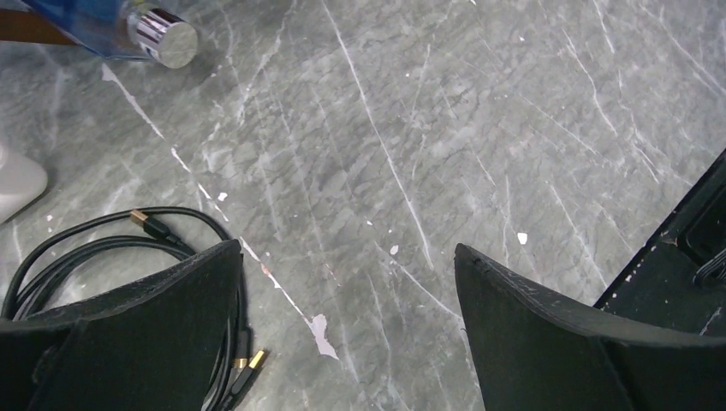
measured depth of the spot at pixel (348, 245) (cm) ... 29
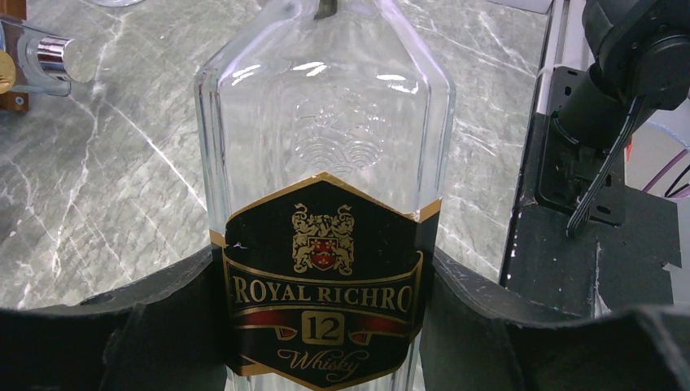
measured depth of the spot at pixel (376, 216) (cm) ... 8
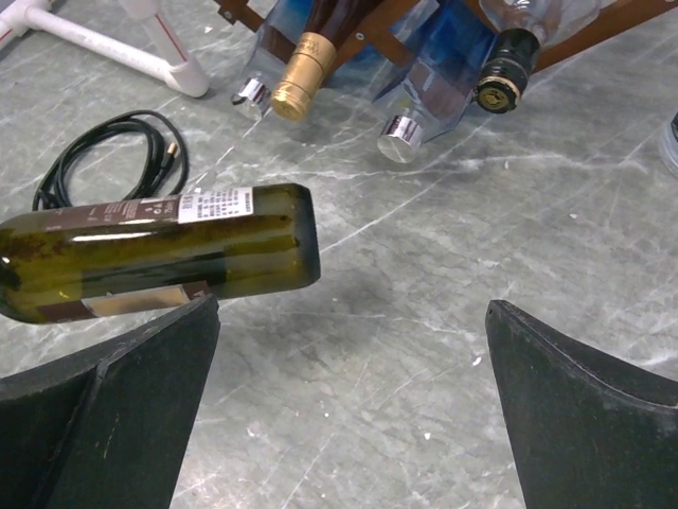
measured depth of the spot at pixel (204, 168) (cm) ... 51
